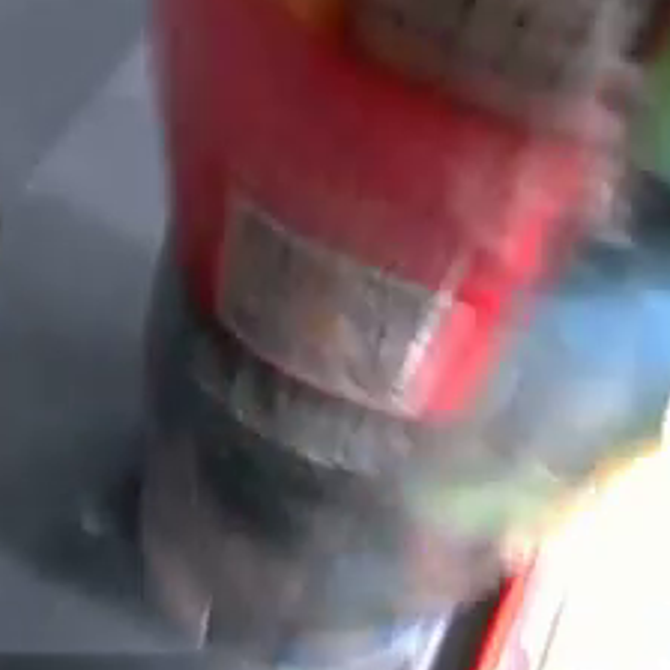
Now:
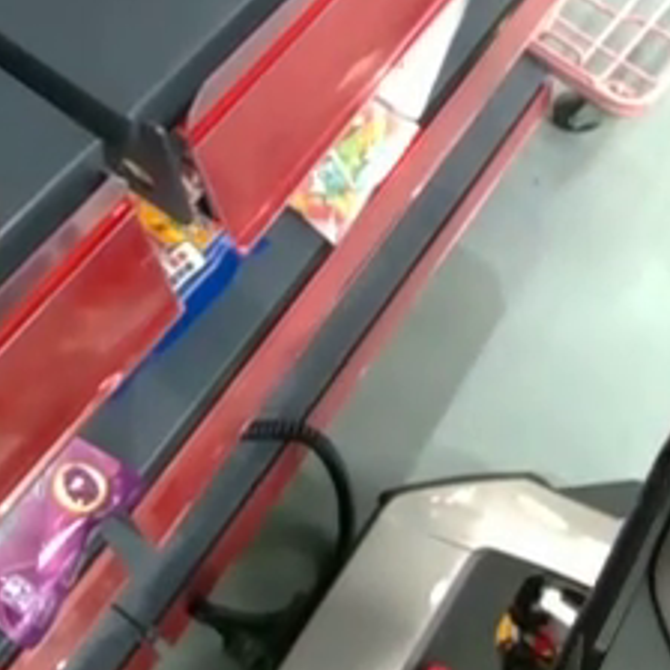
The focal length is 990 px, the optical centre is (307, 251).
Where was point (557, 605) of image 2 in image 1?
out of view
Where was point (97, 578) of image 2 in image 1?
out of view
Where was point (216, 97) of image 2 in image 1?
out of view
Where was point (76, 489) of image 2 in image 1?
out of view
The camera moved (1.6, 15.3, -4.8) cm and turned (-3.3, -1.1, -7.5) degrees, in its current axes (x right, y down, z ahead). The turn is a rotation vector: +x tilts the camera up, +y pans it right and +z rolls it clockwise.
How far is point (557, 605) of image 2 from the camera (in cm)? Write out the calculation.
Same point in image 1: out of view, so can't triangulate
Depth by eye ≈ 89.5 cm
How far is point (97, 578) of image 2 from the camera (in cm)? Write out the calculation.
Same point in image 1: out of view, so can't triangulate
Depth by eye ≈ 57.0 cm
